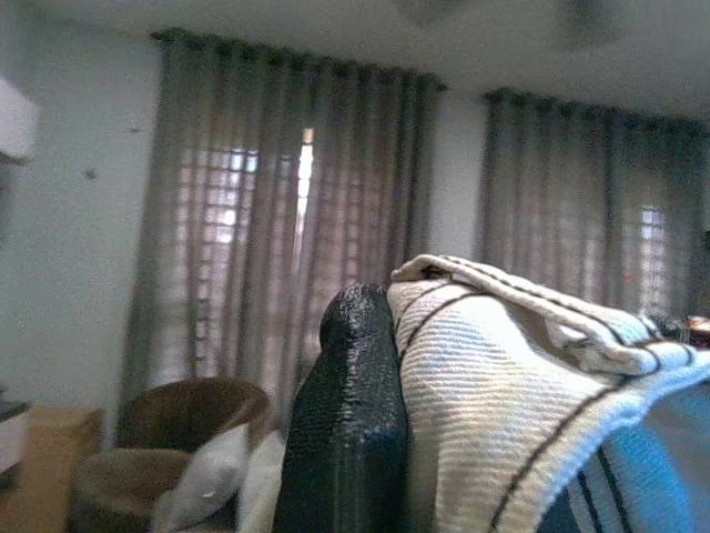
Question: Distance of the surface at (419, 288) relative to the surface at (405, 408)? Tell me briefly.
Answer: My estimate is 27 mm.

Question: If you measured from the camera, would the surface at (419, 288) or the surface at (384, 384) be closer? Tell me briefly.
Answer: It's the surface at (384, 384).

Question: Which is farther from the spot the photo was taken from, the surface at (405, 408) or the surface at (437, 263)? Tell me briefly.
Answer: The surface at (437, 263) is farther.

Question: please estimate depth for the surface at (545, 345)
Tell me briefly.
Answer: The depth is 71 mm.

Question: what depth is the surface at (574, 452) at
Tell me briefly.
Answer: The depth is 55 mm.

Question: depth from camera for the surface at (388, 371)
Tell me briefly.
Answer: 68 mm.

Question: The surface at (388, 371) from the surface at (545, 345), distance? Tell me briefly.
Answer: I get 25 mm.

